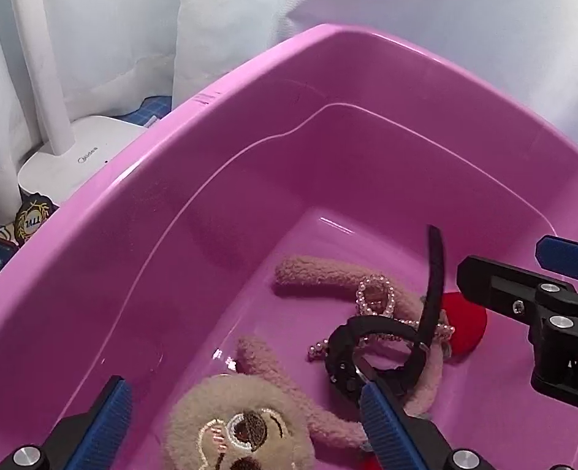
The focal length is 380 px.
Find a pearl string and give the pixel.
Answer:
(376, 296)

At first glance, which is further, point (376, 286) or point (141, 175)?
point (376, 286)

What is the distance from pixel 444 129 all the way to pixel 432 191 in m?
0.058

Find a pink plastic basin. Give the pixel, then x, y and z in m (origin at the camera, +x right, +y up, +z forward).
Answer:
(100,254), at (-0.066, -0.006, 0.120)

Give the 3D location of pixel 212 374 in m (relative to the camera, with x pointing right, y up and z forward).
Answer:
(-0.055, -0.101, 0.257)

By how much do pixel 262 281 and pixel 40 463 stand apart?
25.5cm

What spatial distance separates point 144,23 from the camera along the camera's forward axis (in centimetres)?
36.7

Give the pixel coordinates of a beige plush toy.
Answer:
(240,462)

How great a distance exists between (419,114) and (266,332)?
20.7cm

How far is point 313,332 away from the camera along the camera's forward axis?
292mm

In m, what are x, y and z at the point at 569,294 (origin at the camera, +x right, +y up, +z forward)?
(0.089, -0.015, 0.094)

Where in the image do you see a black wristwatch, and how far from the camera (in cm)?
(348, 358), 23.5 cm

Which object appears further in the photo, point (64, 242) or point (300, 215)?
point (300, 215)

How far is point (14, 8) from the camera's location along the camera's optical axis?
21.1 cm

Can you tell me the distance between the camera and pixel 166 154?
13.5 centimetres

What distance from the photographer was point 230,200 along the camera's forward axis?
208 millimetres

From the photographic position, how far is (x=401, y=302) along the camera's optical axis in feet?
0.945

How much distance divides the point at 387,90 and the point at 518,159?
0.113 meters

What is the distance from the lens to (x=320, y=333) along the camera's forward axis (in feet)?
0.961

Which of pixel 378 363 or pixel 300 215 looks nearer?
pixel 378 363

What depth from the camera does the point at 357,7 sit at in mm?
232
